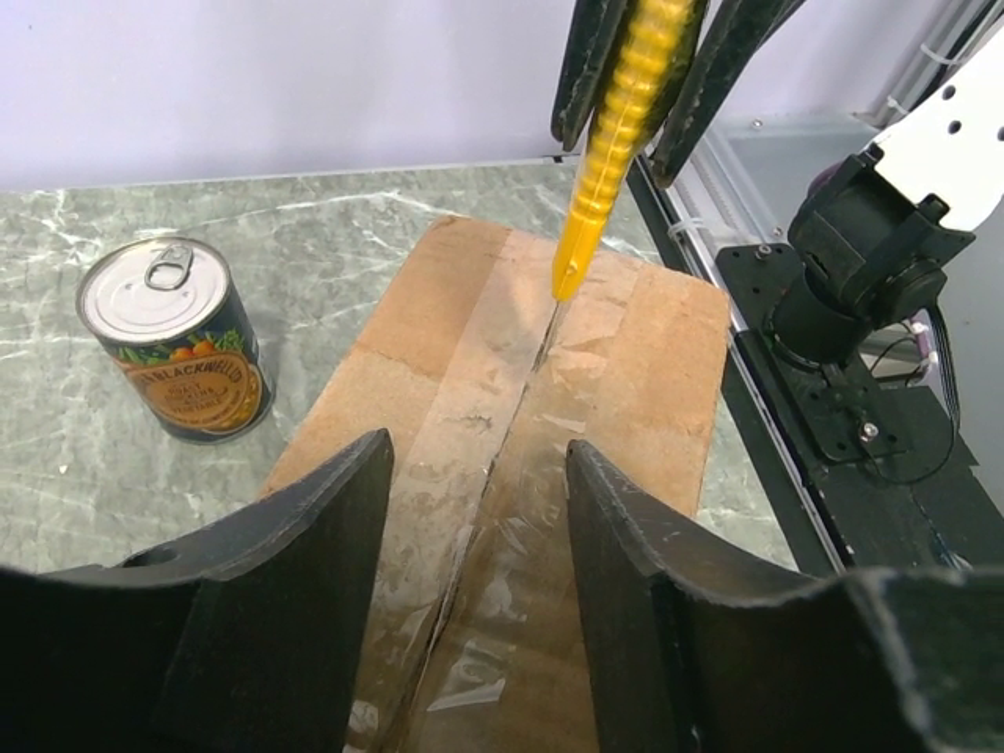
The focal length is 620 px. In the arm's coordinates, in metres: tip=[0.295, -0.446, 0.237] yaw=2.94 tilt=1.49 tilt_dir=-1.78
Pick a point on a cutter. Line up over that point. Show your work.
Cutter: pixel (620, 143)
Spot straight below the gripper: (475, 462)
Error right in the picture ~ 0.024 m
Error up in the picture ~ 0.024 m
Picture right, in the arm's axes = (cos(yaw), sin(yaw)) = (cos(2.94), sin(2.94)) = (-0.980, 0.200)
Picture up, in the arm's axes = (-sin(yaw), cos(yaw)) = (-0.200, -0.980)
Move = error right * picture right + error up * picture up = 0.024 * (-0.980, 0.200) + 0.024 * (-0.200, -0.980) = (-0.028, -0.019) m
Goal = tip + move = (0.295, -0.446) + (-0.028, -0.019) = (0.267, -0.465) m
Length of the move = sqrt((-0.028)**2 + (-0.019)**2) = 0.034 m
Lined up to begin with (within 0.02 m)? 0.034 >= 0.02, so no
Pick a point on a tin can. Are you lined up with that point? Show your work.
Tin can: pixel (176, 339)
Spot straight below the gripper: (475, 462)
Error right in the picture ~ -0.151 m
Error up in the picture ~ 0.117 m
Picture right, in the arm's axes = (cos(yaw), sin(yaw)) = (cos(2.94), sin(2.94)) = (-0.980, 0.200)
Picture up, in the arm's axes = (-sin(yaw), cos(yaw)) = (-0.200, -0.980)
Move = error right * picture right + error up * picture up = -0.151 * (-0.980, 0.200) + 0.117 * (-0.200, -0.980) = (0.125, -0.145) m
Goal = tip + move = (0.295, -0.446) + (0.125, -0.145) = (0.420, -0.591) m
Length of the move = sqrt(0.125**2 + (-0.145)**2) = 0.191 m
Lined up (within 0.02 m)? 0.191 >= 0.02, so no
